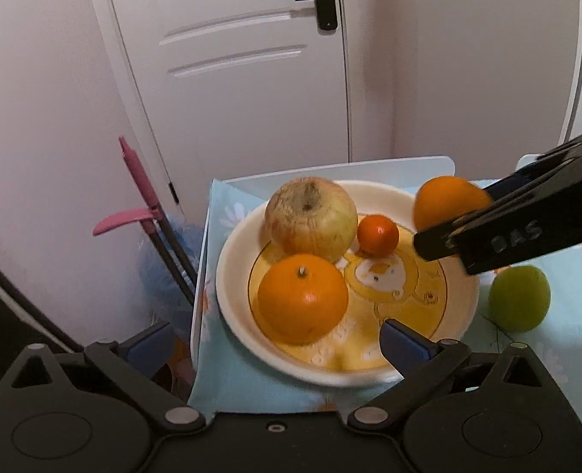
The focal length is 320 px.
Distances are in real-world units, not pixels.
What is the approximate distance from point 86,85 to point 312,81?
2.505ft

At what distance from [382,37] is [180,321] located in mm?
1167

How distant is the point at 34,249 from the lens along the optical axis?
1.705ft

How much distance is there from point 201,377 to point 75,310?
2.163ft

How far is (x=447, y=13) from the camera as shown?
1.946 feet

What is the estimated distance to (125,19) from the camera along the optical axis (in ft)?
2.625

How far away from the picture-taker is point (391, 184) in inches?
13.21

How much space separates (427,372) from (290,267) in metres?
0.134

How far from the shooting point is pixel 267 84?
3.436ft

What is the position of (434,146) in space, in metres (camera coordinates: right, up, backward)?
(0.450, 0.284, -0.908)

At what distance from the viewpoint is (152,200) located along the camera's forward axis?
1.415 ft

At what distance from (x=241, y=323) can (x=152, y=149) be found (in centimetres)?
115.2

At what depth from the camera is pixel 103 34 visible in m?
0.804

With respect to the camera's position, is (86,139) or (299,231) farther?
(86,139)

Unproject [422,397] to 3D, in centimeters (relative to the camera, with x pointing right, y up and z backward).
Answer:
(3.2, -3.8, -6.5)

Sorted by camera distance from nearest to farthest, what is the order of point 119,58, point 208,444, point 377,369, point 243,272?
point 208,444 → point 377,369 → point 243,272 → point 119,58

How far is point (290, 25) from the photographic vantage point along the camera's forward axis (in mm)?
906

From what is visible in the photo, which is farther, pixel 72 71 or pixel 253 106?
pixel 253 106

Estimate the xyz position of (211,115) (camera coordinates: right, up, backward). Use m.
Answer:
(-0.291, 0.451, -1.104)

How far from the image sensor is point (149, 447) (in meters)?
0.046

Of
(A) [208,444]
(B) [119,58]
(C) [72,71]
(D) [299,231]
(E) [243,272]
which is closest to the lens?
(A) [208,444]

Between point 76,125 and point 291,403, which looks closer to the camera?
point 291,403

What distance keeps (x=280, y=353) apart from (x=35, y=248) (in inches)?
24.89
